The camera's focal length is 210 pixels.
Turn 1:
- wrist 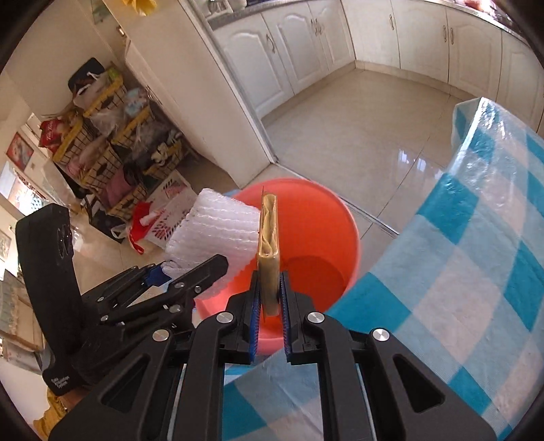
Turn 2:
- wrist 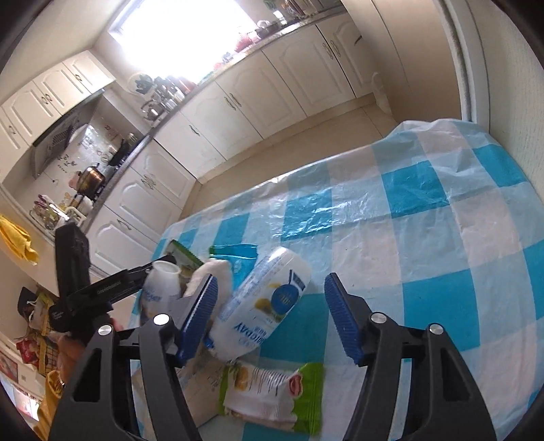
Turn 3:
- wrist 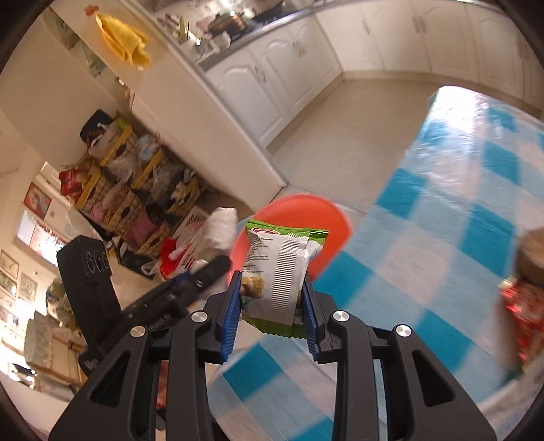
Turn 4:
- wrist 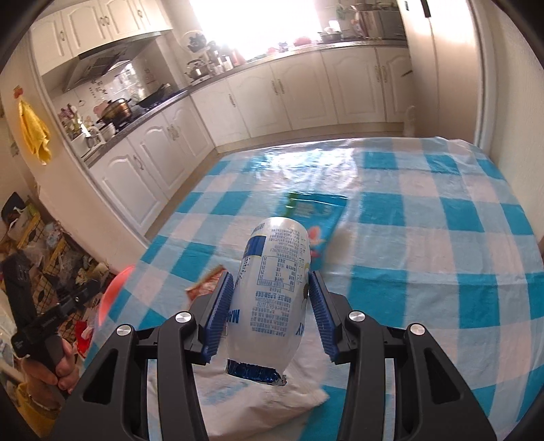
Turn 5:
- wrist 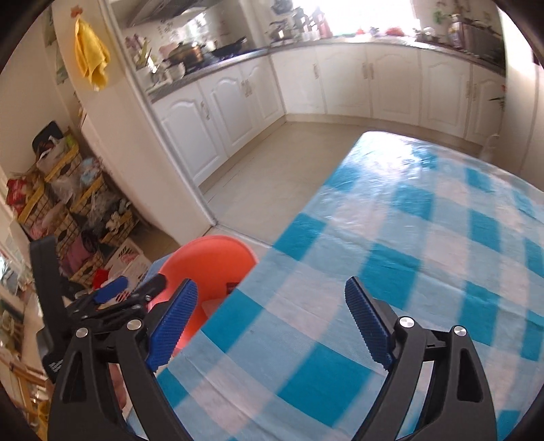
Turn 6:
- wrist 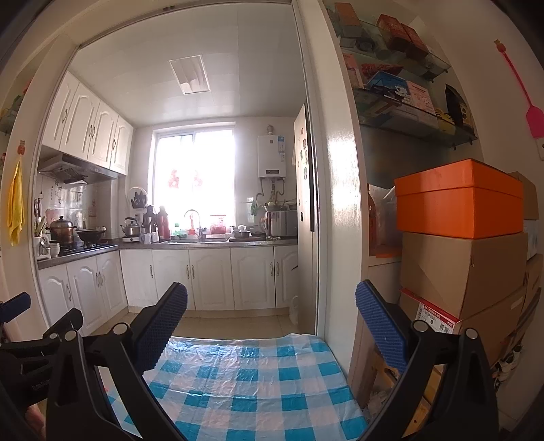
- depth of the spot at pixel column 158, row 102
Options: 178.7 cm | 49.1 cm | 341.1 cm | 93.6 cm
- 178.7 cm
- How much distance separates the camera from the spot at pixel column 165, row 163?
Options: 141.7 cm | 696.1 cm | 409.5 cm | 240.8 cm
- 240.8 cm
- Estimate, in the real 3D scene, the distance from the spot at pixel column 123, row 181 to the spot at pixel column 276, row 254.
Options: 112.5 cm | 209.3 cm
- 209.3 cm
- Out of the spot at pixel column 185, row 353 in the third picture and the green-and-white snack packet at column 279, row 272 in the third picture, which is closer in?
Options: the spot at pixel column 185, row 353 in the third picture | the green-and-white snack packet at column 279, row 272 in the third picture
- the spot at pixel column 185, row 353 in the third picture
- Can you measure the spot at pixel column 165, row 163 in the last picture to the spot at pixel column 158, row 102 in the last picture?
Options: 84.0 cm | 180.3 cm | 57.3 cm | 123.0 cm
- 84.0 cm
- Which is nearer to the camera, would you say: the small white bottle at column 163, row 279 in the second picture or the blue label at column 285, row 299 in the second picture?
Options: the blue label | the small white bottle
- the blue label
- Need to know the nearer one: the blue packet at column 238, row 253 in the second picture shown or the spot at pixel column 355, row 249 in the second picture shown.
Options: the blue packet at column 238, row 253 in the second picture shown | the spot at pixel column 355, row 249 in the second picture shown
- the spot at pixel column 355, row 249 in the second picture shown
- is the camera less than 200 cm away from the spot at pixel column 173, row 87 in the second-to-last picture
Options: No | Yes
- Yes
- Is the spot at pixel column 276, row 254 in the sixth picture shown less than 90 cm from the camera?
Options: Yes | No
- No
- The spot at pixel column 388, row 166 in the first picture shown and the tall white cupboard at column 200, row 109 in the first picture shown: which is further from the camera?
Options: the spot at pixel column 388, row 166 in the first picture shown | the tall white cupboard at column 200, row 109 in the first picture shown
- the spot at pixel column 388, row 166 in the first picture shown
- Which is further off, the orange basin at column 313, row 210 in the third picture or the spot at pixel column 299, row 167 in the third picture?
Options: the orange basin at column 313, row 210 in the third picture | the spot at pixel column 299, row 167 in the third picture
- the spot at pixel column 299, row 167 in the third picture
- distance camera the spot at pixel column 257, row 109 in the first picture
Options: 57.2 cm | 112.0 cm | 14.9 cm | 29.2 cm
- 112.0 cm
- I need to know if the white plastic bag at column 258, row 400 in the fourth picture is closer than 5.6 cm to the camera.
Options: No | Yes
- No
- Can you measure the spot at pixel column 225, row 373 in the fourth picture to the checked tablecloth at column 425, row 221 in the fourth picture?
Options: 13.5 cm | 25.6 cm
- 25.6 cm
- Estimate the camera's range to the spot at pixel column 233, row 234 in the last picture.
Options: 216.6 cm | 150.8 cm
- 216.6 cm
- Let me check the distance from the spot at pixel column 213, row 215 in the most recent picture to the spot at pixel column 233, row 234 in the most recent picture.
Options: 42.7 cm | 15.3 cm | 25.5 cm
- 42.7 cm
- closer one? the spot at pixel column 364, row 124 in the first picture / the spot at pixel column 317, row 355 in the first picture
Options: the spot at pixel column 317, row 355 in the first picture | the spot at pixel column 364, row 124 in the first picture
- the spot at pixel column 317, row 355 in the first picture
